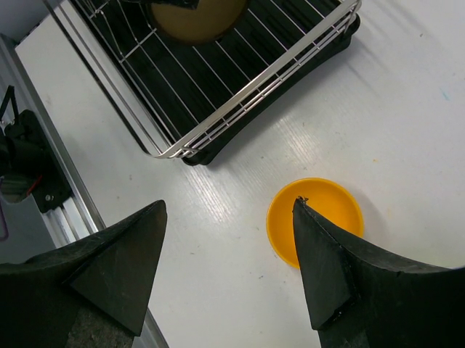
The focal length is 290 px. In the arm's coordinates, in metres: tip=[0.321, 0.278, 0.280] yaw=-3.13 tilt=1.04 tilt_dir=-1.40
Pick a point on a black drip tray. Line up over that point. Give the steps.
Black drip tray: pixel (182, 81)
Spot straight below the gripper: (281, 210)
Gap right in the image: about -0.150 m
Gap up in the image: about 0.198 m
Image right, in the arm's axes = (cos(yaw), sin(yaw)) = (cos(-3.13), sin(-3.13)) = (-1.000, -0.012)
Image up, in the arm's axes = (-sin(yaw), cos(yaw)) = (0.012, -1.000)
Move = gap right * image right + gap up * image up = -0.150 * (-1.000, -0.012) + 0.198 * (0.012, -1.000) = (0.152, -0.196) m
Target = tip + move = (0.321, 0.278) + (0.152, -0.196) = (0.473, 0.082) m
Distance to move = sqrt(0.152^2 + (-0.196)^2) = 0.248 m
Lined up already (within 0.02 m)? 0.248 >= 0.02, so no
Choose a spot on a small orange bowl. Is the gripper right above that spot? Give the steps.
Small orange bowl: pixel (328, 197)
Spot straight below the gripper: (281, 210)
Gap right in the image: about 0.058 m
Gap up in the image: about 0.016 m
Image right, in the arm's axes = (cos(yaw), sin(yaw)) = (cos(-3.13), sin(-3.13)) = (-1.000, -0.012)
Image up, in the arm's axes = (-sin(yaw), cos(yaw)) = (0.012, -1.000)
Move = gap right * image right + gap up * image up = 0.058 * (-1.000, -0.012) + 0.016 * (0.012, -1.000) = (-0.058, -0.017) m
Target = tip + move = (0.321, 0.278) + (-0.058, -0.017) = (0.263, 0.261) m
Distance to move = sqrt((-0.058)^2 + (-0.017)^2) = 0.060 m
Lined up (within 0.02 m)? 0.060 >= 0.02, so no
